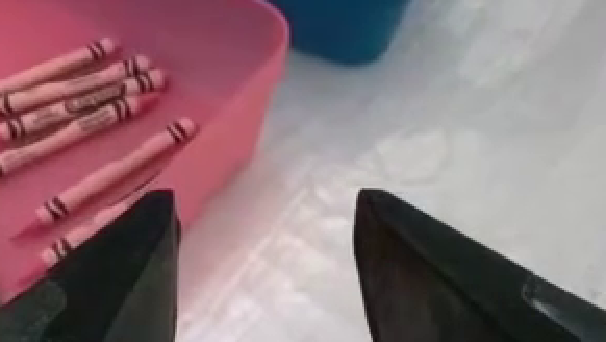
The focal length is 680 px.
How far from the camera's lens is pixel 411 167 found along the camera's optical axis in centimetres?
30.8

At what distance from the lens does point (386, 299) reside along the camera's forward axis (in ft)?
0.315

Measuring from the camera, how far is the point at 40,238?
0.260m

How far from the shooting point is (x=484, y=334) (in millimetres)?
71

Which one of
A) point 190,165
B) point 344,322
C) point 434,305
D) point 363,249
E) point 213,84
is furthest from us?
point 213,84

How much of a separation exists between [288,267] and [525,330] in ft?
0.682

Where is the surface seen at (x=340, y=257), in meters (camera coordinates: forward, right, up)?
(0.279, 0.014, -0.034)

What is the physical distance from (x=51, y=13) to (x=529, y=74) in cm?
24.4

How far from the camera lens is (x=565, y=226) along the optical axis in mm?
301

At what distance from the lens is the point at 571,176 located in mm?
317

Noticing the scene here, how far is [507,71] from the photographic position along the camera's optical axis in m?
0.348

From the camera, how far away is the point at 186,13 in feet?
0.942

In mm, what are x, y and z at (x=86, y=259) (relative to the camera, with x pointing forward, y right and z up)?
(79, -26, -11)

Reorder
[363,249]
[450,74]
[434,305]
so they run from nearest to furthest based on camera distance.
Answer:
[434,305] < [363,249] < [450,74]

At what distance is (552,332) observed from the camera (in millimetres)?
67

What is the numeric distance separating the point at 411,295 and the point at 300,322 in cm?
18.0

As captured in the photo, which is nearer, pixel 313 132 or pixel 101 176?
pixel 101 176

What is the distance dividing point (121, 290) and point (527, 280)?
44mm

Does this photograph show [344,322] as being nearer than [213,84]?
Yes

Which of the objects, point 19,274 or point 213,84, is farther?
point 213,84

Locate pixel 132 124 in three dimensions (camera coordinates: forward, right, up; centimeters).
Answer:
(29.9, -7.8, 2.1)

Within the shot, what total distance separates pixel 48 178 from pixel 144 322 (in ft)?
0.712
